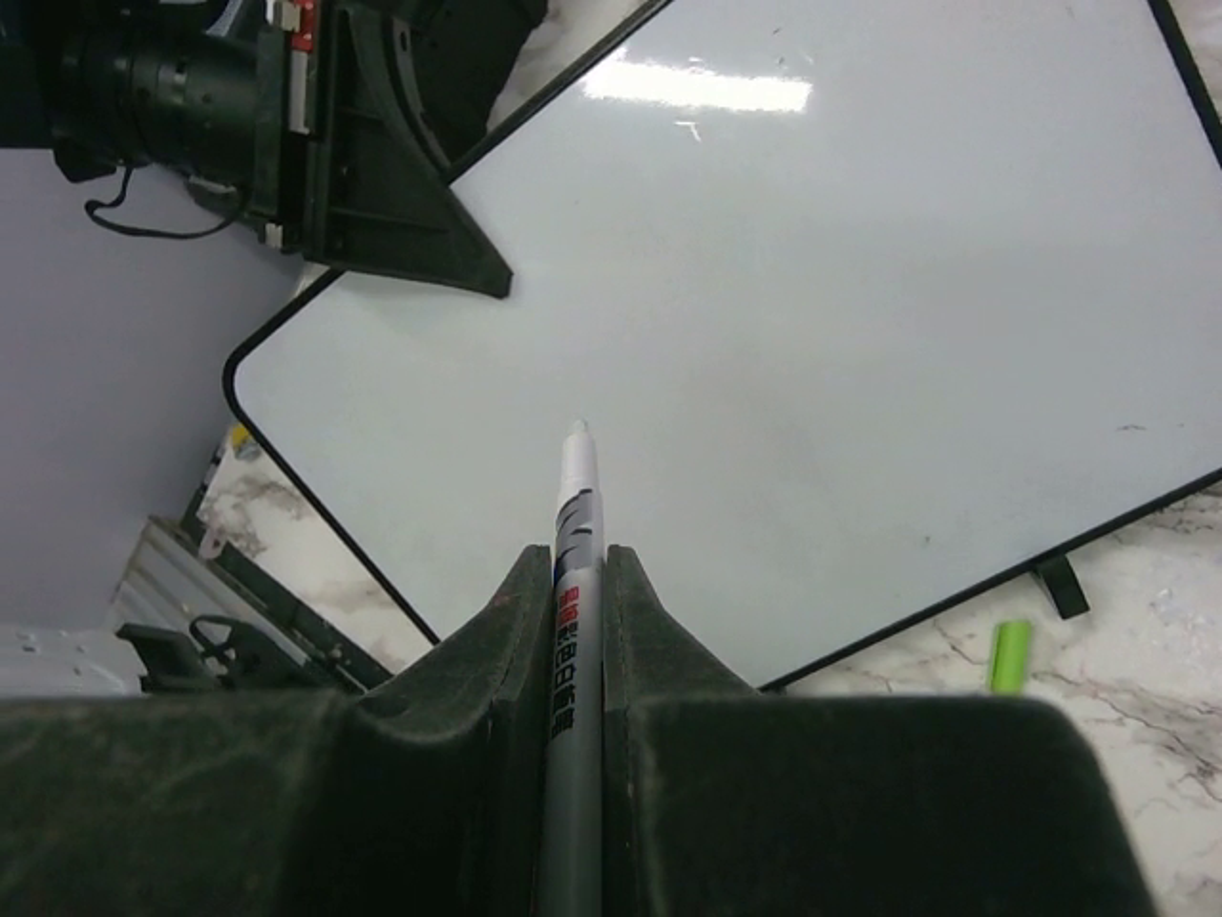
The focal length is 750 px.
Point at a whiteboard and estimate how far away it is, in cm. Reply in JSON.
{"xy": [867, 268], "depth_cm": 31.9}
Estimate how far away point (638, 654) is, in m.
0.090
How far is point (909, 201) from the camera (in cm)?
30.9
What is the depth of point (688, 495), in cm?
36.2
